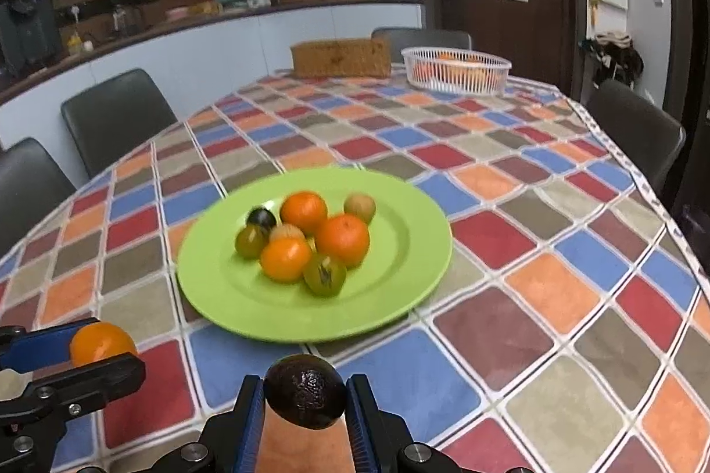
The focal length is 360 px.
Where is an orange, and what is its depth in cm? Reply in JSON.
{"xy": [99, 343], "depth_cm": 13.5}
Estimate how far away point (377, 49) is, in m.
0.723
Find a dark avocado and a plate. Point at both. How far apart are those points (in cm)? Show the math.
Dark avocado: at (305, 393), depth ≈ 10.8 cm
Plate: at (422, 260), depth ≈ 24.4 cm
Difference across the image ≈ 9.8 cm
Depth difference = 24.4 - 10.8 = 13.6 cm
Distance = sqrt(difference across the image^2 + depth difference^2) = sqrt(9.8^2 + 13.6^2) = 16.8 cm
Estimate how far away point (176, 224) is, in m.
0.357
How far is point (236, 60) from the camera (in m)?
1.493
